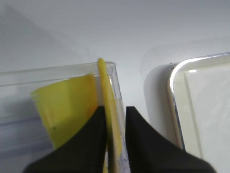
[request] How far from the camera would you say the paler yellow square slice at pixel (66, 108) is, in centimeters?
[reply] roughly 11 cm
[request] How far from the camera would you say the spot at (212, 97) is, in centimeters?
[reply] roughly 22 cm
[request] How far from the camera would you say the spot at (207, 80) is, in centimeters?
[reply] roughly 22 cm
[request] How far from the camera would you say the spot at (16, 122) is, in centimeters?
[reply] roughly 18 cm
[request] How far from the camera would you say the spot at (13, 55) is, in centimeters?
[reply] roughly 19 cm
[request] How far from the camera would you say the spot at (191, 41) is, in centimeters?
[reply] roughly 22 cm
